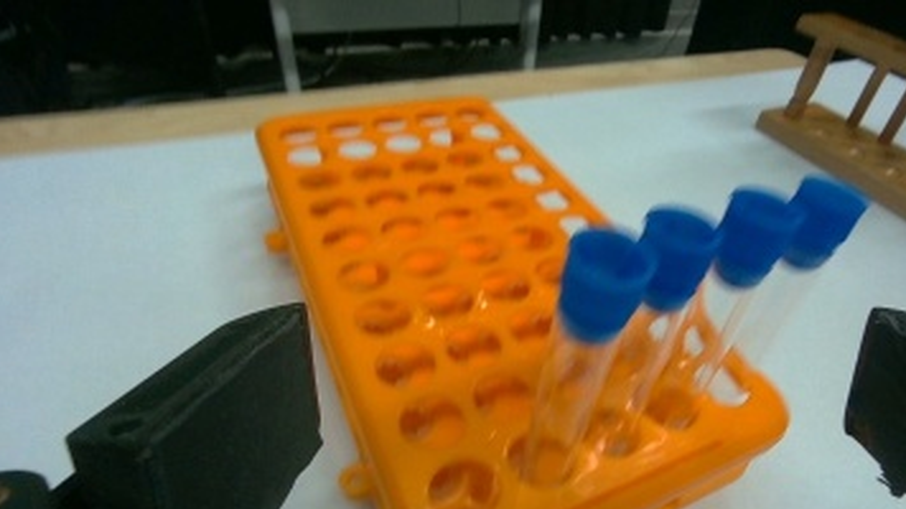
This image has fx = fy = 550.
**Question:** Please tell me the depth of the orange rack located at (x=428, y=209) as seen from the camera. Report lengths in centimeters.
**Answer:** Its depth is about 23.1cm.

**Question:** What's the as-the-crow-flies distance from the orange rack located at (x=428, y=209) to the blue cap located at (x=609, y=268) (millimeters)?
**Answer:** They're about 144mm apart.

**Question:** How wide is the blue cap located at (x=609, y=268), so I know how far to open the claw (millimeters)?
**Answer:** The blue cap located at (x=609, y=268): about 14mm.

